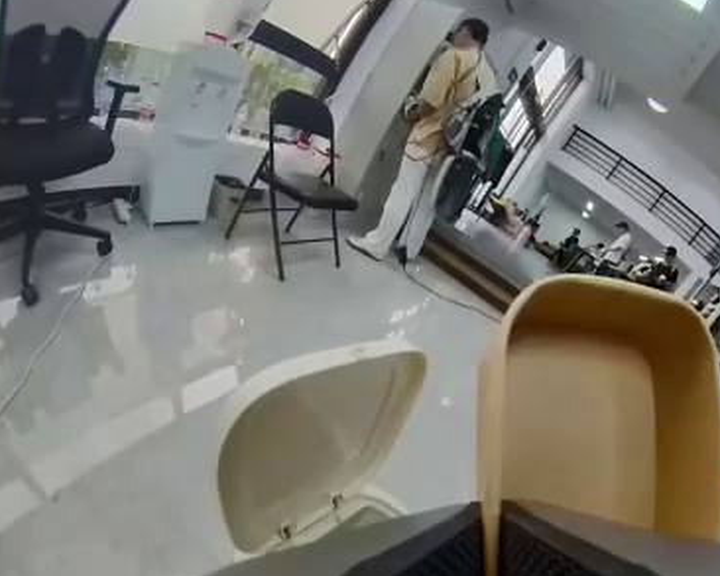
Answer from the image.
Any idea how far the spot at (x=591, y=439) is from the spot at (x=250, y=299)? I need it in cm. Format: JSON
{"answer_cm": 126.5}
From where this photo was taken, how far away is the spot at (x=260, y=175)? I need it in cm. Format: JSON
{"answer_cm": 143.3}
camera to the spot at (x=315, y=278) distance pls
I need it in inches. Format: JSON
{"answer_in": 62.1}
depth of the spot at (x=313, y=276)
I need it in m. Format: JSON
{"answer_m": 1.581}
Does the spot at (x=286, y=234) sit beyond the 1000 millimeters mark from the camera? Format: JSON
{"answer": true}
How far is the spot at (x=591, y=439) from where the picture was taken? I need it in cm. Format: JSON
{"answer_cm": 8.9}
